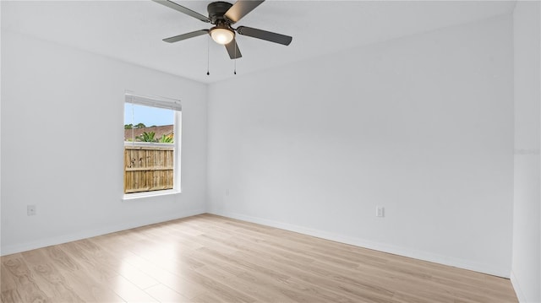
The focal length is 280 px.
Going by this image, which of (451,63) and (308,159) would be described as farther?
(308,159)

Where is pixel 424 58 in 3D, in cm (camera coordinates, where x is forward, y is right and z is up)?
(289, 162, 97)

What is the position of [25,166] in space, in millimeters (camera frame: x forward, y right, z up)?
(3012, -2676, -166)

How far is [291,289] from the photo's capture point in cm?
219

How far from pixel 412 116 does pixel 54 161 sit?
13.4 feet

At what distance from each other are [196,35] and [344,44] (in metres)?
1.72

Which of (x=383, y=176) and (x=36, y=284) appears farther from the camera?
(x=383, y=176)

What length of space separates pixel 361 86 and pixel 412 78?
1.81ft

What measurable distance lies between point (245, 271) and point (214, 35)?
2133 mm

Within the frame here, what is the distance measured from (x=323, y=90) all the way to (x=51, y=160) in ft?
11.1

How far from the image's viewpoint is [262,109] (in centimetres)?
425

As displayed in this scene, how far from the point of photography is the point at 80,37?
3.04m

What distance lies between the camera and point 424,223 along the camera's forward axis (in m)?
2.85

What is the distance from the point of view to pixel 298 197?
3.81 metres

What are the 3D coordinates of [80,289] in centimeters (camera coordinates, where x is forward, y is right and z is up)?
(215, -148, -108)

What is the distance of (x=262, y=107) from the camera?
4.25 meters

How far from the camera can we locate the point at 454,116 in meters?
2.71

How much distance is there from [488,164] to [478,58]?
1.00 meters

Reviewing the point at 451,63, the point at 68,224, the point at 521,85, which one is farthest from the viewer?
the point at 68,224

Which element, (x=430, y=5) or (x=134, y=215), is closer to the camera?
(x=430, y=5)

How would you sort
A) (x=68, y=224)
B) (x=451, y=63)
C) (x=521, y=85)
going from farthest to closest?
(x=68, y=224)
(x=451, y=63)
(x=521, y=85)

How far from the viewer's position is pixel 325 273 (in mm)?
2510

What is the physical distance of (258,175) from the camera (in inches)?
169
